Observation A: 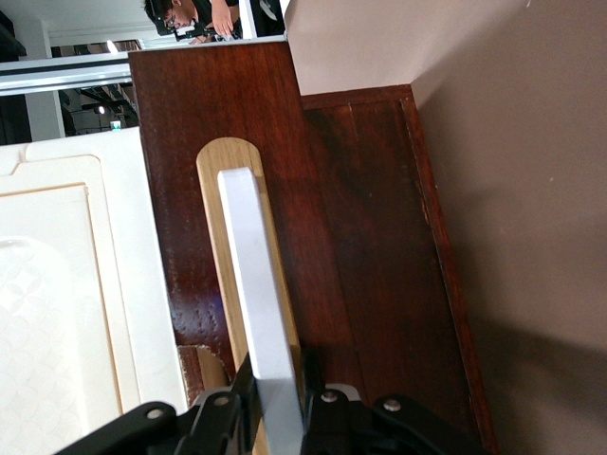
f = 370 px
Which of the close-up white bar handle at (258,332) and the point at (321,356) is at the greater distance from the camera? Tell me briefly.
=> Farther: the point at (321,356)
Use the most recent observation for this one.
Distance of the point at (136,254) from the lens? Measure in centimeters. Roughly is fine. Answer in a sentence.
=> The depth is 25cm.
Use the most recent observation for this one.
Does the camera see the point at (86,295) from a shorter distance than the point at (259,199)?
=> No
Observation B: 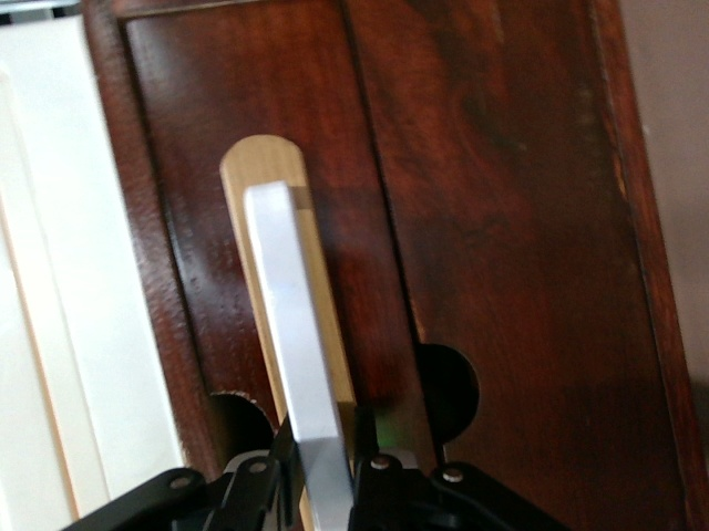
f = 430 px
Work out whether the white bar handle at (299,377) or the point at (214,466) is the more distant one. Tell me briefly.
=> The point at (214,466), by depth.
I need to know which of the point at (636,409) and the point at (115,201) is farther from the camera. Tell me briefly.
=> The point at (636,409).
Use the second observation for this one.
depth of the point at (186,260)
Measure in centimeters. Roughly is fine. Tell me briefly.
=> Around 16cm.
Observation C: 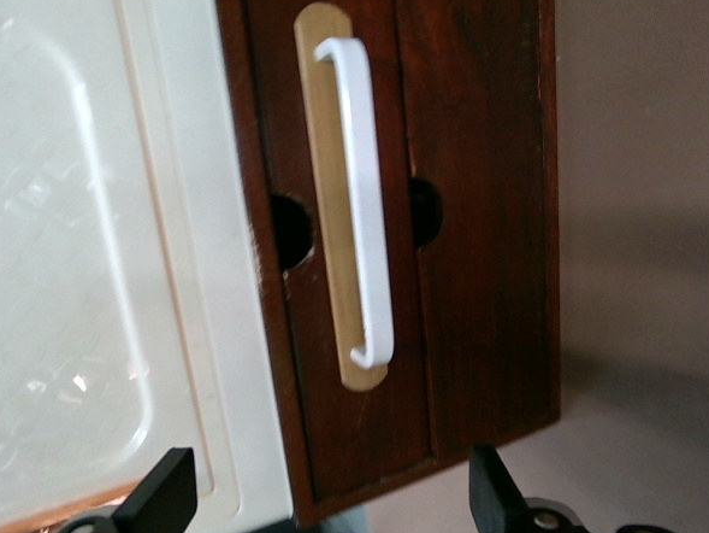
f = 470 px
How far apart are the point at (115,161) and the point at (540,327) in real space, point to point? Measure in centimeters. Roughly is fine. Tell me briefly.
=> Best guess: 28cm.
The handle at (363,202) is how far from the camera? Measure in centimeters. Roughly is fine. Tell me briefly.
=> Looks like 23cm.
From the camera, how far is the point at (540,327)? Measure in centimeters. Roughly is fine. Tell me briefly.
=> About 32cm from the camera.
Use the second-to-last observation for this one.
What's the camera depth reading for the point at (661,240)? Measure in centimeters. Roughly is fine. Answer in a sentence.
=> It's about 18cm away.
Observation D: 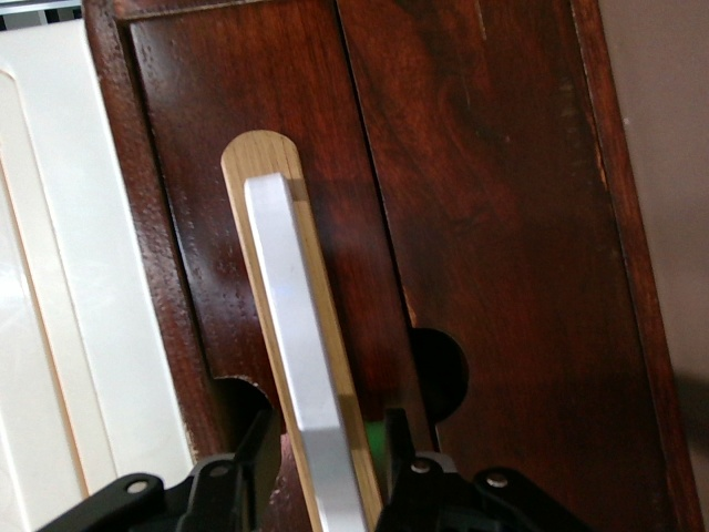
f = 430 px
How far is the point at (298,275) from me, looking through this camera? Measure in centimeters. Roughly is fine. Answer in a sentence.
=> It's 14cm away.
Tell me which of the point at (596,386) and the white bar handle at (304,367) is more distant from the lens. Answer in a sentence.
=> That would be the point at (596,386).
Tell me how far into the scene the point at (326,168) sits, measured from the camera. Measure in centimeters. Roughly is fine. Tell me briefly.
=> Close to 17cm.
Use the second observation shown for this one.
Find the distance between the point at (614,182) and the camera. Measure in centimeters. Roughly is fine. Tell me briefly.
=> Depth: 17cm.
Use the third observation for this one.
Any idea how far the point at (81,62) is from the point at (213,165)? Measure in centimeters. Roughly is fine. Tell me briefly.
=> Roughly 7cm in a straight line.
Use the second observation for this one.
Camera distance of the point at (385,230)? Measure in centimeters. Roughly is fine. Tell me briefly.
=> Maybe 17cm.
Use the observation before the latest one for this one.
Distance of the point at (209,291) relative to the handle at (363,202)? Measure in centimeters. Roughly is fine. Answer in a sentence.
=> I'd say 9cm.
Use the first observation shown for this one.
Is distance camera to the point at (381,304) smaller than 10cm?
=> No
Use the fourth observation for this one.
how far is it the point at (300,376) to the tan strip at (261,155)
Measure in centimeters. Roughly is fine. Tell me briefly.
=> 8cm or so.
